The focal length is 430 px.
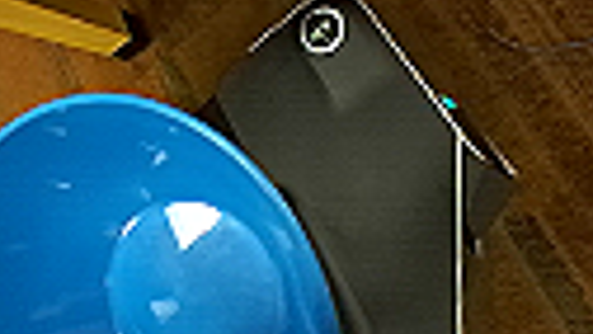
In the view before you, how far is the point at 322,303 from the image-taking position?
127mm

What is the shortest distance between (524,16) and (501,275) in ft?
1.368

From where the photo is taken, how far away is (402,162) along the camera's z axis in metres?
0.475

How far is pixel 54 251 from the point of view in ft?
0.593

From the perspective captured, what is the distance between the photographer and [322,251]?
0.505 metres

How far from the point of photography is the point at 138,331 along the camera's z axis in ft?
0.637

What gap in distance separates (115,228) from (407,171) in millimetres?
343

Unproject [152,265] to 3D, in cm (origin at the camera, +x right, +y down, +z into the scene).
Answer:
(-6.9, 4.8, 19.8)

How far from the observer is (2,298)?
16.6 centimetres

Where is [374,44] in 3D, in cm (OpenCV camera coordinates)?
(8.7, -13.9, 49.5)

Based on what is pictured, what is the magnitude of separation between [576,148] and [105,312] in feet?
2.359

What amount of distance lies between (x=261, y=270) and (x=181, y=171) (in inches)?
2.15

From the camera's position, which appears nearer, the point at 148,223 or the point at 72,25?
the point at 148,223

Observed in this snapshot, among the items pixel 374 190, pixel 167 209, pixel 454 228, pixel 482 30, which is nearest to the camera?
pixel 167 209

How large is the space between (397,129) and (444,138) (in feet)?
0.164

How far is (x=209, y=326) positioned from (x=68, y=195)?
0.085m

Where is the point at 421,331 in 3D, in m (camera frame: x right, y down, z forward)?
(0.130, 0.174, 0.454)

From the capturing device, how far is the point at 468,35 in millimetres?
725

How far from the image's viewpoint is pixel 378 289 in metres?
0.474

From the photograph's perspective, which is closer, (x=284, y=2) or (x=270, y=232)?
(x=270, y=232)

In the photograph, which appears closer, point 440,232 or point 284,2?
point 440,232

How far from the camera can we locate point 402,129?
47.7cm

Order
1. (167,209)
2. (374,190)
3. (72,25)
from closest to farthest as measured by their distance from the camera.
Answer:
1. (167,209)
2. (374,190)
3. (72,25)
